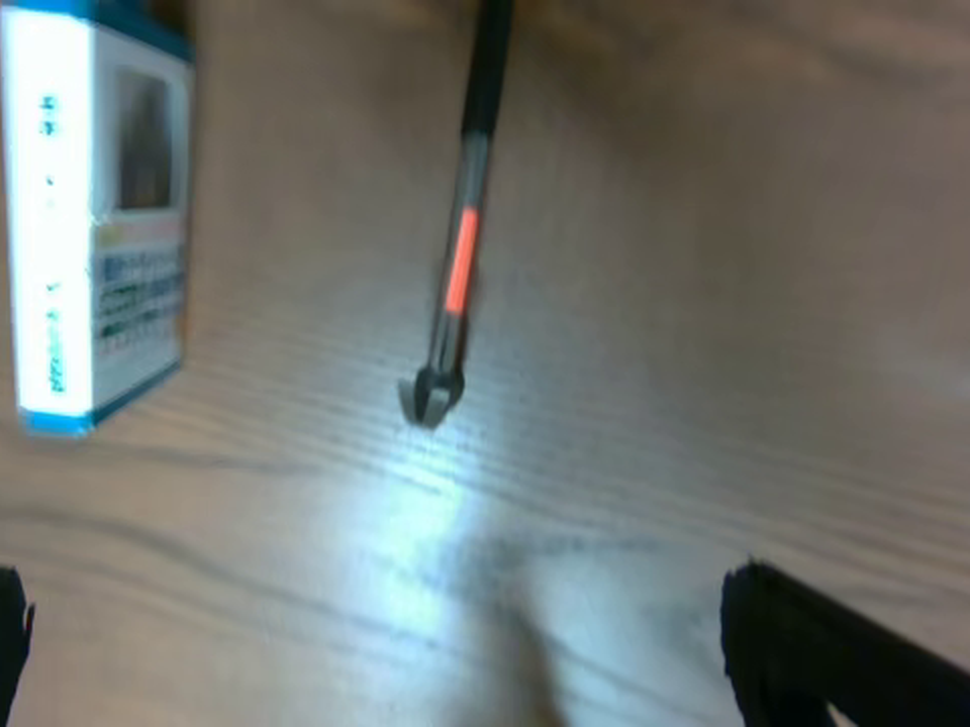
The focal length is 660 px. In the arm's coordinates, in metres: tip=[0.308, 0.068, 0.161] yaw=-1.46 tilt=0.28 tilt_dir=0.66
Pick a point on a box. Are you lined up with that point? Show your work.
Box: at (95, 63)
Where the gripper would land: (450, 373)
Error right in the picture: about -0.101 m
Error up in the picture: about 0.096 m
Picture right, in the arm's axes = (cos(yaw), sin(yaw)) = (cos(-1.46), sin(-1.46)) = (0.111, -0.994)
Picture up, in the arm's axes = (-sin(yaw), cos(yaw)) = (0.994, 0.111)
Move = error right * picture right + error up * picture up = -0.101 * (0.111, -0.994) + 0.096 * (0.994, 0.111) = (0.084, 0.111) m
New position = tip + move = (0.308, 0.068) + (0.084, 0.111) = (0.392, 0.179) m
Distance to move = sqrt(0.084^2 + 0.111^2) = 0.139 m
Lined up (within 0.02 m)? 0.139 >= 0.02, so no
